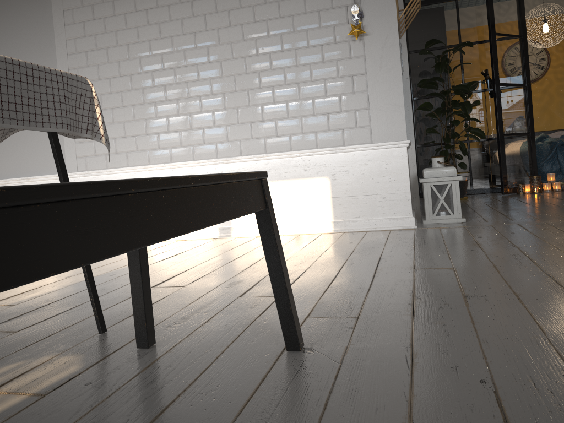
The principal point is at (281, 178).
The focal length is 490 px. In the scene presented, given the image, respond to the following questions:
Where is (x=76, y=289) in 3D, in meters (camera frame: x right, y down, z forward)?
(-0.92, 0.50, 2.19)

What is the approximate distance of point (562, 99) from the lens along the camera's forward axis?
25.9 feet

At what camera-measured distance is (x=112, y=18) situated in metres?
3.84

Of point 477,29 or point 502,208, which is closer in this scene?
point 502,208

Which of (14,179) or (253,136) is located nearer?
(253,136)

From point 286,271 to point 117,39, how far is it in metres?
3.22

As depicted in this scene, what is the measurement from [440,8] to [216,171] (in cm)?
379

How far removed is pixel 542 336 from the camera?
118 centimetres

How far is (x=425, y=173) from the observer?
11.4 ft

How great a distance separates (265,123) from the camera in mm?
3535

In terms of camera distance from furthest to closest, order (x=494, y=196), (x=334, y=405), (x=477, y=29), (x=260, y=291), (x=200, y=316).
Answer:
(x=477, y=29) → (x=494, y=196) → (x=260, y=291) → (x=200, y=316) → (x=334, y=405)

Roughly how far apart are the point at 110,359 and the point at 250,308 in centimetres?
51

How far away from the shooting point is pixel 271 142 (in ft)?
11.6

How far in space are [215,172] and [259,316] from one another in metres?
2.23

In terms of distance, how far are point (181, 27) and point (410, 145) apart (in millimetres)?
1974

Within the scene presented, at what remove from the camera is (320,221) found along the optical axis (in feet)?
11.4

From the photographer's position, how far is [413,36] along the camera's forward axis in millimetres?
5938

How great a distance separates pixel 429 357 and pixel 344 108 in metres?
2.44

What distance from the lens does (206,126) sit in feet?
12.0

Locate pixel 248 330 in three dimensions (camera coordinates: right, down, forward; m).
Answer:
(-0.10, 0.44, 1.42)

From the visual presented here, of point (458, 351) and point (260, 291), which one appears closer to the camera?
point (458, 351)

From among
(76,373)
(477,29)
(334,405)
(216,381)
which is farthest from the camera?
(477,29)

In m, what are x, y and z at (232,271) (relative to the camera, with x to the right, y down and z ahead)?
(-0.23, 0.45, 2.32)
